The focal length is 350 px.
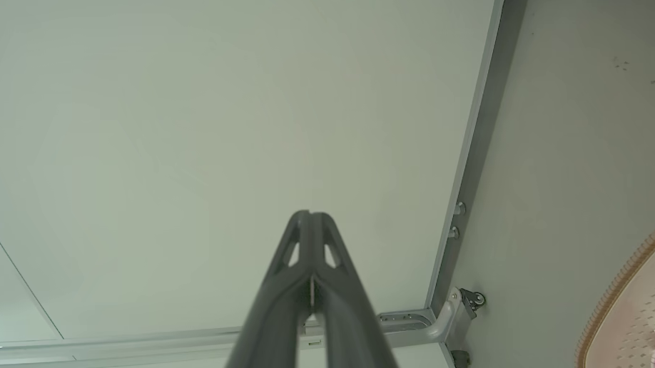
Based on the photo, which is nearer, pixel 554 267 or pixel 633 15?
pixel 633 15

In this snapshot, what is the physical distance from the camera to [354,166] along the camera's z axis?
0.841 metres

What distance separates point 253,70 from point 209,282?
1.983 ft

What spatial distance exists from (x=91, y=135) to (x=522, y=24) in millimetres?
922

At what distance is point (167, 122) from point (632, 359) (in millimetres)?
846

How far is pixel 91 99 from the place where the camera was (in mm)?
675

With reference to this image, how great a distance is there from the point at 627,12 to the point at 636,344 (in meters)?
0.448

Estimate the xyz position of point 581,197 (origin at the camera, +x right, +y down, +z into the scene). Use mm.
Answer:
(430, 24, 619)

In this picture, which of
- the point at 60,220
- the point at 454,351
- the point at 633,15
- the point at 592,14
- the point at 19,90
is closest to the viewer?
the point at 633,15

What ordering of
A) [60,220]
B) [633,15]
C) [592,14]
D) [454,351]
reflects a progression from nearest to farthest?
[633,15] → [592,14] → [60,220] → [454,351]

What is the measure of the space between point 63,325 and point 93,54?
0.847 meters

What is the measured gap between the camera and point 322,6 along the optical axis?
65.7 centimetres

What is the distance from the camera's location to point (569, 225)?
0.650 meters

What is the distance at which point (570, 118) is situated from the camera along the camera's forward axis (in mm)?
633

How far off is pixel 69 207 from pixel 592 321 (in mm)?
1005

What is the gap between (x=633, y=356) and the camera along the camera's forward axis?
0.435 metres

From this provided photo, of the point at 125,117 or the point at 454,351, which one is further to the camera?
the point at 454,351

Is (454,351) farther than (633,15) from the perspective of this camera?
Yes

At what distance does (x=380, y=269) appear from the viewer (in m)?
1.031

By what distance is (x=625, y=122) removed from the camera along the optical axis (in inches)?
21.00

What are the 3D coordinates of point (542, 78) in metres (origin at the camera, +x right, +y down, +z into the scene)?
(0.404, -0.199, 0.689)

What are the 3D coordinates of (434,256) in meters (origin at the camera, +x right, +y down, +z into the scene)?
(0.308, 0.211, 1.032)

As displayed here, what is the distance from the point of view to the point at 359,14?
0.675 metres
